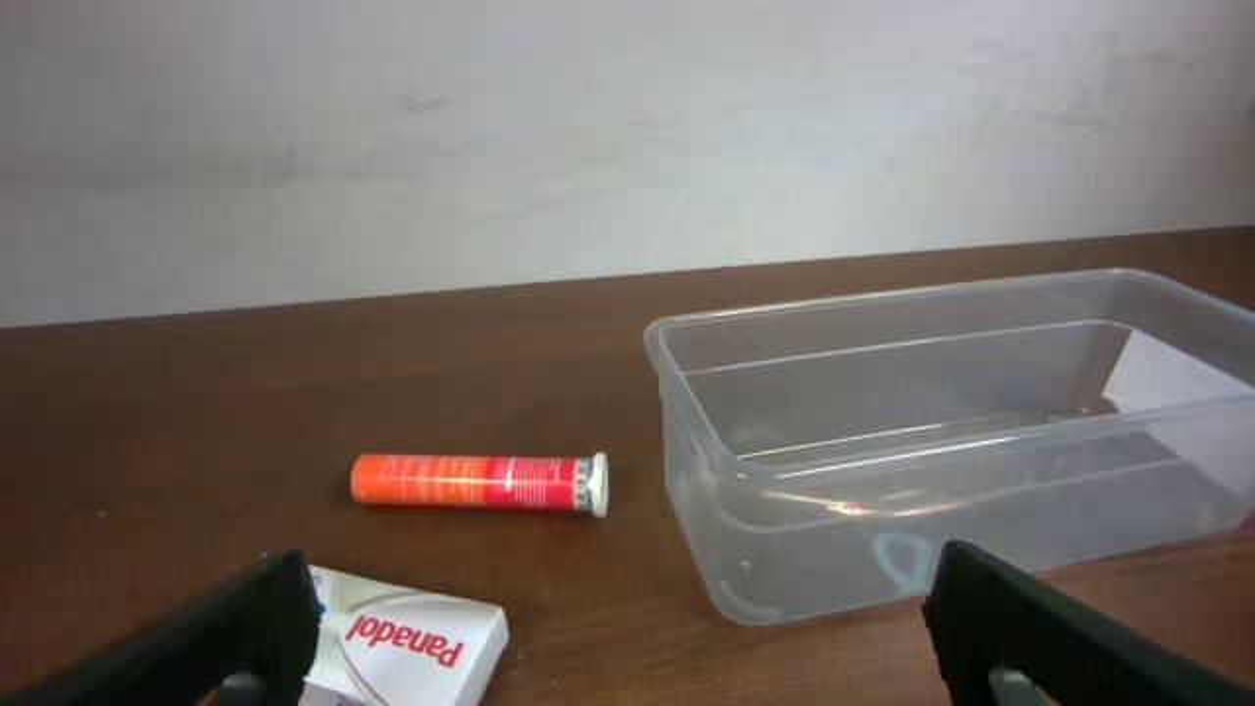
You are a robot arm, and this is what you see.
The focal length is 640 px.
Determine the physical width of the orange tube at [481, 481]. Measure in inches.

1.1 inches

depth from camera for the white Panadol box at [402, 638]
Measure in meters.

0.251 meters

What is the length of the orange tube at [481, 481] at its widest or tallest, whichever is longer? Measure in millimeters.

143 millimeters

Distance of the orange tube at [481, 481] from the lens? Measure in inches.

13.5 inches

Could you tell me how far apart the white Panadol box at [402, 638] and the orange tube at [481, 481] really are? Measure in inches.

4.0 inches

